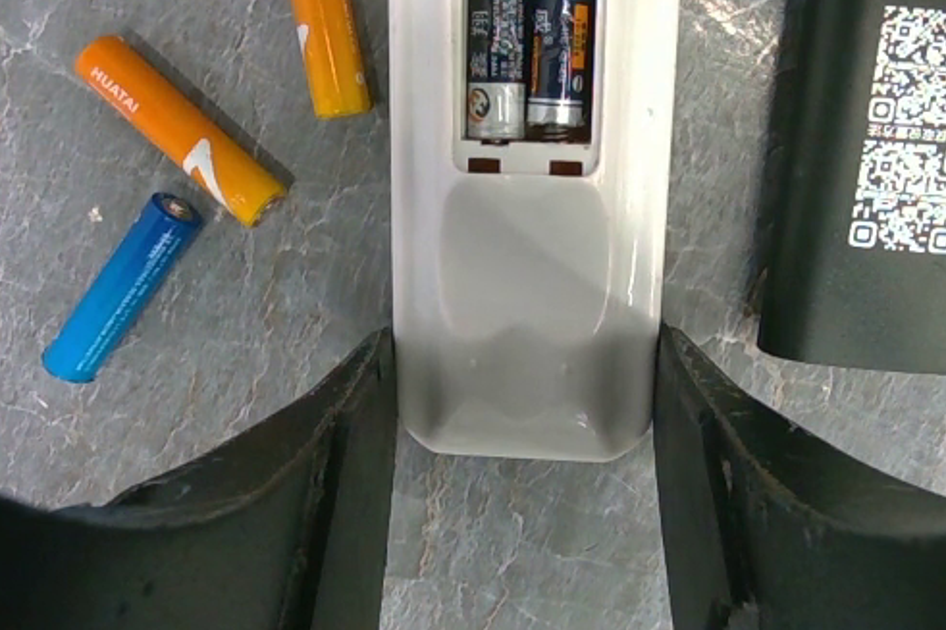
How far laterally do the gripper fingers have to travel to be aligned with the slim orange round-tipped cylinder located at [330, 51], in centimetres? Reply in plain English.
Roughly 3.5cm to the left for the slim orange round-tipped cylinder located at [330, 51].
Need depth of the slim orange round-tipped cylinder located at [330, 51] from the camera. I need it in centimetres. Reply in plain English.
Depth: 13.4cm.
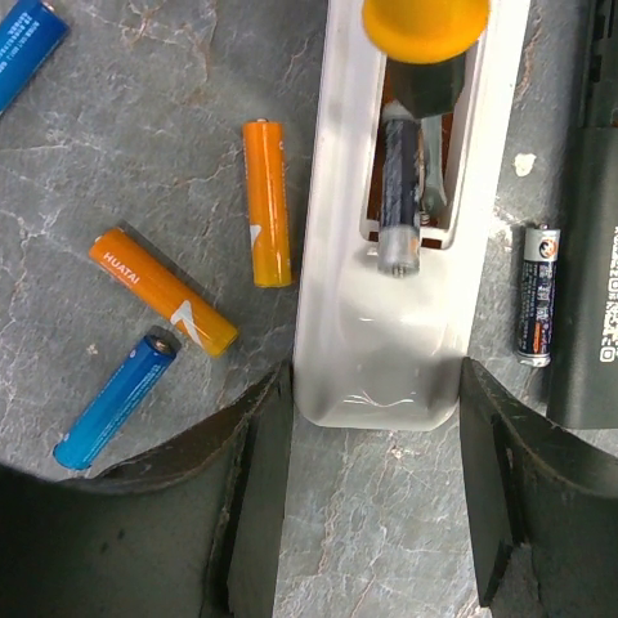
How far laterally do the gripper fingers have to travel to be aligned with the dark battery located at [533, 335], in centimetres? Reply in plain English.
Roughly 4.7cm to the right for the dark battery located at [533, 335].
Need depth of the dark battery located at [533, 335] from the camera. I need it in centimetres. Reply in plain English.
Depth: 15.3cm.
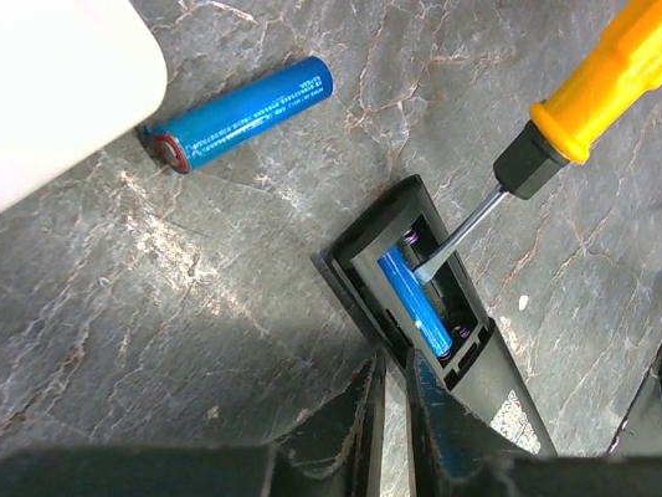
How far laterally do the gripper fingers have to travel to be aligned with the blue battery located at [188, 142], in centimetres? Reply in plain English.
Roughly 3.9cm to the left for the blue battery located at [188, 142].
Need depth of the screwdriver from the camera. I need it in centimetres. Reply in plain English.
Depth: 10.0cm.
